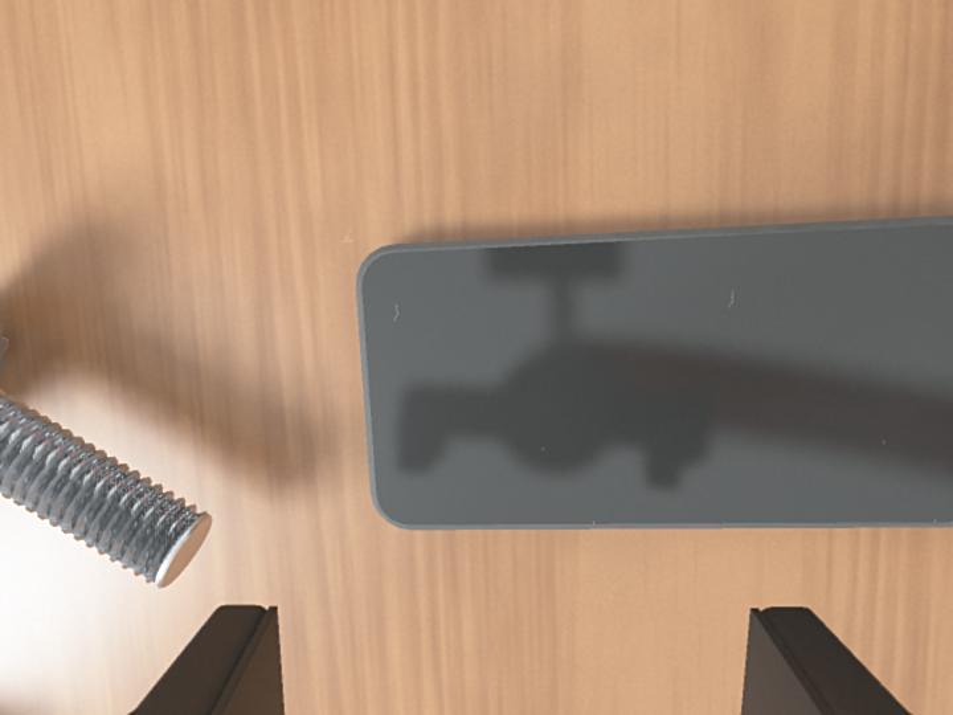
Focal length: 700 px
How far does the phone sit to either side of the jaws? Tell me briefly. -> Maybe 3.7 centimeters right.
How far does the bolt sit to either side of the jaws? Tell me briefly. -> Maybe 9.2 centimeters left.
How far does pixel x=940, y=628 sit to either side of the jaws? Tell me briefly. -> Maybe 10.8 centimeters right.
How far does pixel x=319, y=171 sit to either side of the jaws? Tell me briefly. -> Maybe 4.5 centimeters left.
